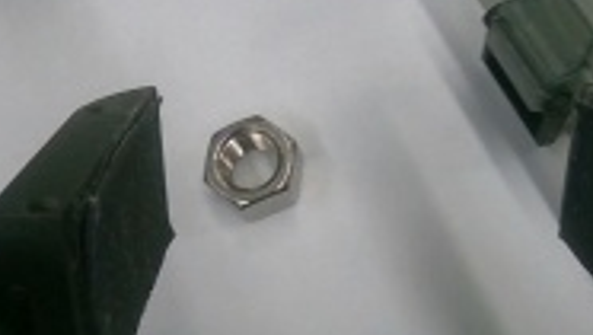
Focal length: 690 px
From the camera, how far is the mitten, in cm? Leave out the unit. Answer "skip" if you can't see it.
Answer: skip
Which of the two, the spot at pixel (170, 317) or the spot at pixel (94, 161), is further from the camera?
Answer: spot at pixel (170, 317)
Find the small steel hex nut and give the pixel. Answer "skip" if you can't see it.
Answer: (253, 161)
